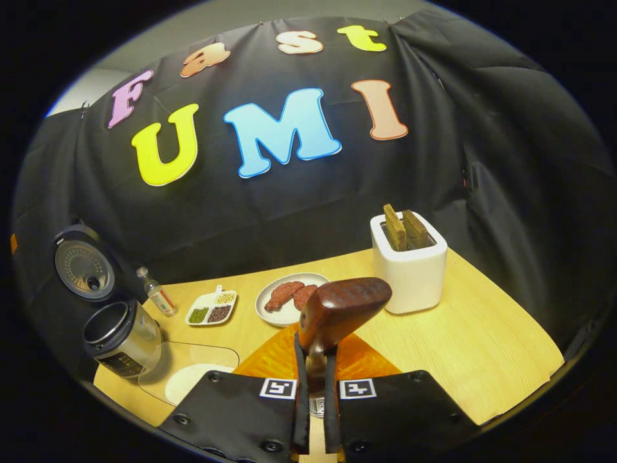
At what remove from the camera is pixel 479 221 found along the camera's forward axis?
1.897 feet

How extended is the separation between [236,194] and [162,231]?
1.239 feet

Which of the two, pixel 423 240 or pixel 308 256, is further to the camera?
pixel 308 256

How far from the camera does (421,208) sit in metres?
0.71

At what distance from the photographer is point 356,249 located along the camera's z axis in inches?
29.18

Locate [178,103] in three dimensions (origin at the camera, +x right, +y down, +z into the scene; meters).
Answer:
(-0.513, -0.568, 0.523)

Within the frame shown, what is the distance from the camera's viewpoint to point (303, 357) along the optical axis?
0.09 meters

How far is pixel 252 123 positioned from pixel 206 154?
197 mm

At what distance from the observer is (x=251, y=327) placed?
17.04 inches

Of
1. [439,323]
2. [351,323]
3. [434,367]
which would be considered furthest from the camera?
[439,323]

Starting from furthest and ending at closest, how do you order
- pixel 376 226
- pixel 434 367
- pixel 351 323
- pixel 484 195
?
pixel 484 195 → pixel 376 226 → pixel 434 367 → pixel 351 323

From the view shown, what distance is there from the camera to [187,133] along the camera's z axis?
566 mm

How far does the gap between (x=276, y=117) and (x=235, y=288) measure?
0.66m

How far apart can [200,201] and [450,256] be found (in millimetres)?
821

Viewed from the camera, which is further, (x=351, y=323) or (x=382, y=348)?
(x=382, y=348)

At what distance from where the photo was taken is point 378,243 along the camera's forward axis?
357 mm

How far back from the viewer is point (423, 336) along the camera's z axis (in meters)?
0.28

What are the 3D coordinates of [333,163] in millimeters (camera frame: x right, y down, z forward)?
(82, -254, 642)

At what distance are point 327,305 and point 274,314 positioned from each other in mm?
452

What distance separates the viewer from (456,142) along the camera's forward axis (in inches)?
22.79

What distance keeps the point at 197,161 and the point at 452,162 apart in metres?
0.94

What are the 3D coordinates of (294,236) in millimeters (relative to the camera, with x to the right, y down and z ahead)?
(-50, 22, 715)
